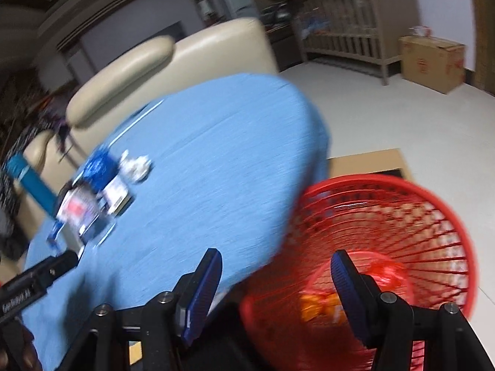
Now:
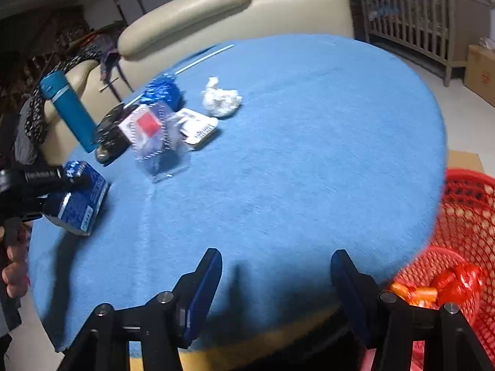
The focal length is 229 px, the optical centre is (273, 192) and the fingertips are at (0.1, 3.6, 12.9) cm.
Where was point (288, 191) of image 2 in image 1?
[167, 237]
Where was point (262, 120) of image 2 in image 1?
[163, 179]
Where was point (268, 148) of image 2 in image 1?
[161, 204]
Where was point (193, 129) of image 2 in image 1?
[114, 200]
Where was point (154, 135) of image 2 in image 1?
[84, 213]
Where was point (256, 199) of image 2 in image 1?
[147, 248]
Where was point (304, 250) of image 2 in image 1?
[169, 280]
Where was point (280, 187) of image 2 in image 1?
[163, 235]
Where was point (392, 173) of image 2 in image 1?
[243, 205]
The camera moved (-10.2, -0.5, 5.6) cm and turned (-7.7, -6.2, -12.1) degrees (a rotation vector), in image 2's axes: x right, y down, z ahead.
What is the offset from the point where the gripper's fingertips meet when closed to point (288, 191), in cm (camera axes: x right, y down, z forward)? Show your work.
Match in image 1: (167, 237)
Lens distortion: too large to triangulate
Depth ≈ 18.2 cm
Right of the camera = (x − centre x) × depth ÷ focal length = (288 − 273) × 18.2 ÷ 229 = 1.2 cm
Down from the camera = (y − centre y) × depth ÷ focal length = (191 − 192) × 18.2 ÷ 229 = -0.1 cm
From the fingertips = (right, down, depth) − fingertips = (1.2, -0.1, 18.2) − (0.1, 3.6, 12.9) = (1.1, -3.7, 5.3) cm
Would the fingertips close on that exact spot? no
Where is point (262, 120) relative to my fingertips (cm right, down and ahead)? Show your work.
Match in image 1: (163, 179)
Lens distortion: too large to triangulate
Depth ≈ 26.1 cm
Right of the camera ≈ -1.3 cm
Down from the camera ≈ -8.6 cm
From the fingertips = (right, down, depth) − fingertips = (-1.3, -8.6, 26.1) − (0.1, 3.6, 12.9) = (-1.4, -12.2, 13.2) cm
Would the fingertips close on that exact spot? no
